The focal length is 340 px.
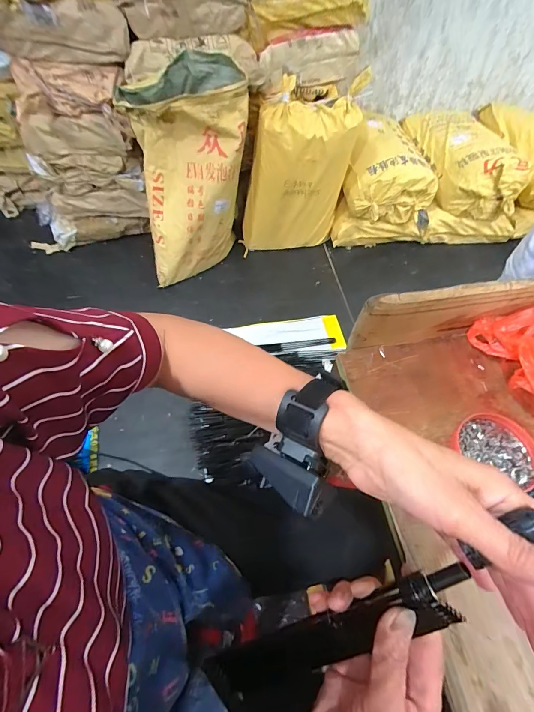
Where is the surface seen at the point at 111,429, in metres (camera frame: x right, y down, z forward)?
(-0.528, 0.248, 1.156)

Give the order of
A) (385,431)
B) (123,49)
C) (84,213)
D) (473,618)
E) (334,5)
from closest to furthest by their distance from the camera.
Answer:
(385,431) → (473,618) → (334,5) → (123,49) → (84,213)

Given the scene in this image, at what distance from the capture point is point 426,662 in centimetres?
21.4

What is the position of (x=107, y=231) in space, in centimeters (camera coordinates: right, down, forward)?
(-78.1, -61.1, 166.8)

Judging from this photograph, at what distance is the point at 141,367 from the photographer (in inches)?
11.16

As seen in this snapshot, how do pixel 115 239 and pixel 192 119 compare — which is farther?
pixel 115 239

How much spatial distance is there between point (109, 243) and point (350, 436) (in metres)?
1.78

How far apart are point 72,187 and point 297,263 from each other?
41.88 inches

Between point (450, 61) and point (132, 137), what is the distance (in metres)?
1.46

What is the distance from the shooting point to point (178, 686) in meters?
0.33

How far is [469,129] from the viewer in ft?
5.36

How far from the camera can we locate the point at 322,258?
1.67m

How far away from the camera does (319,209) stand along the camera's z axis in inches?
58.53

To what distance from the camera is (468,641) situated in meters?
0.28

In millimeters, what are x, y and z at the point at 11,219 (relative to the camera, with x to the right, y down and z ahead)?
(-1374, -737, 1830)

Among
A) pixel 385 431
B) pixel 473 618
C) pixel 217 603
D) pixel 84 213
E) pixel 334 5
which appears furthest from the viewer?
pixel 84 213

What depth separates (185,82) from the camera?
1.17 m

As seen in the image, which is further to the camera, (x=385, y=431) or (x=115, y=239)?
(x=115, y=239)

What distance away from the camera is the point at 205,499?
460 millimetres

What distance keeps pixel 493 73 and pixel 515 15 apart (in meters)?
0.20

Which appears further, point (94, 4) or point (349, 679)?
point (94, 4)

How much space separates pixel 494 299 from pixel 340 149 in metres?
1.12

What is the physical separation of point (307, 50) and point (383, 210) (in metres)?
0.66
